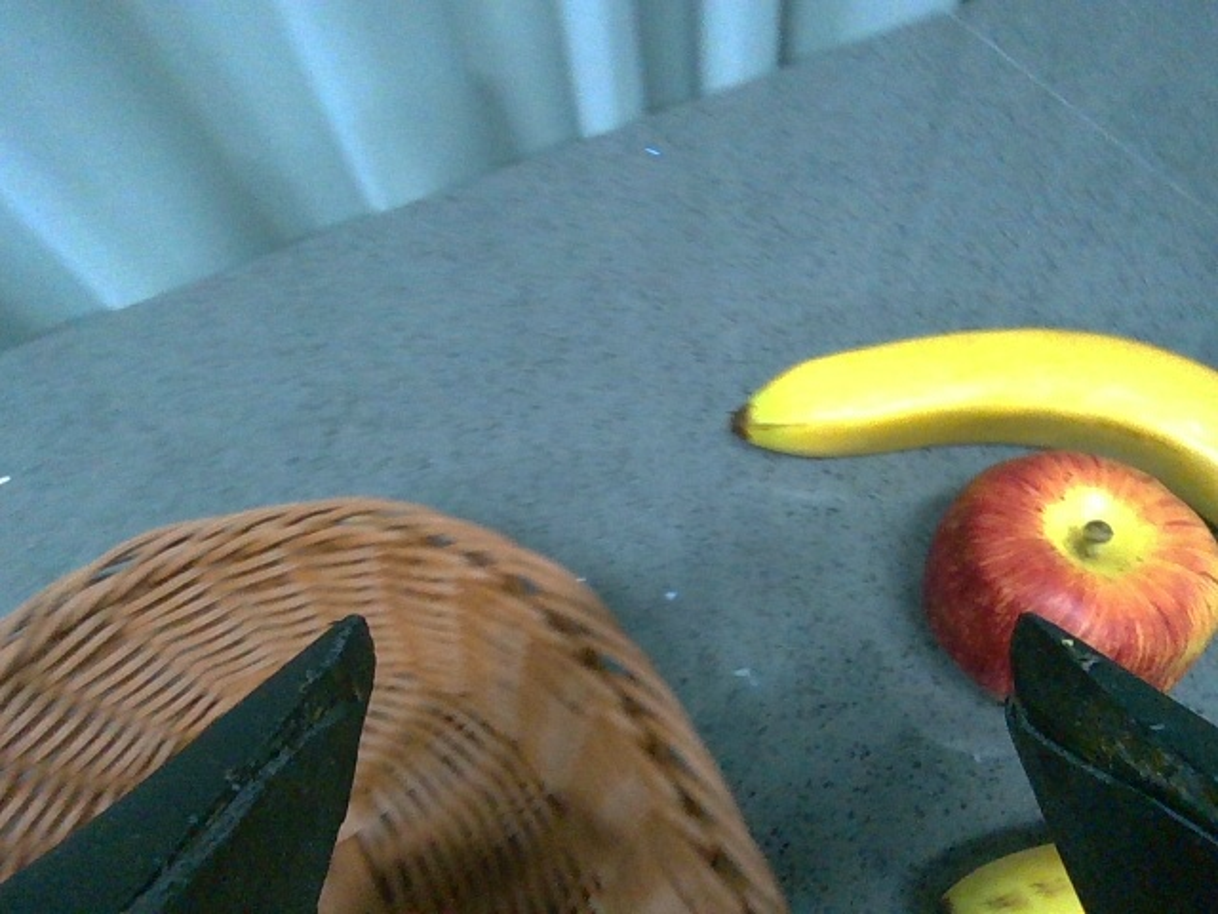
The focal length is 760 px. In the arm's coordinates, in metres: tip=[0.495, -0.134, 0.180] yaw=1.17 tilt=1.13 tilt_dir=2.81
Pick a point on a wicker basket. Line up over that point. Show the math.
Wicker basket: pixel (535, 775)
Going straight down, the gripper lands at: (694, 769)
Gap right in the image ≈ -0.046 m
Gap up in the image ≈ 0.012 m
Image right, in the arm's axes = (cos(yaw), sin(yaw)) = (cos(1.17), sin(1.17)) = (0.390, 0.921)
Image up, in the arm's axes = (-sin(yaw), cos(yaw)) = (-0.921, 0.390)
Move = gap right * image right + gap up * image up = -0.046 * (0.390, 0.921) + 0.012 * (-0.921, 0.390) = (-0.029, -0.038) m
New position = tip + move = (0.495, -0.134) + (-0.029, -0.038) = (0.466, -0.172) m
Length of the move = sqrt((-0.029)^2 + (-0.038)^2) = 0.048 m
Lined up to begin with (within 0.02 m)? 0.048 >= 0.02, so no
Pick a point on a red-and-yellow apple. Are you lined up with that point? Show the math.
Red-and-yellow apple: pixel (1072, 537)
Going straight down, the gripper lands at: (694, 769)
Gap right in the image ≈ 0.098 m
Gap up in the image ≈ 0.054 m
Image right, in the arm's axes = (cos(yaw), sin(yaw)) = (cos(1.17), sin(1.17)) = (0.390, 0.921)
Image up, in the arm's axes = (-sin(yaw), cos(yaw)) = (-0.921, 0.390)
Move = gap right * image right + gap up * image up = 0.098 * (0.390, 0.921) + 0.054 * (-0.921, 0.390) = (-0.012, 0.111) m
New position = tip + move = (0.495, -0.134) + (-0.012, 0.111) = (0.483, -0.023) m
Length of the move = sqrt((-0.012)^2 + 0.111^2) = 0.112 m
Lined up (within 0.02 m)? 0.112 >= 0.02, so no
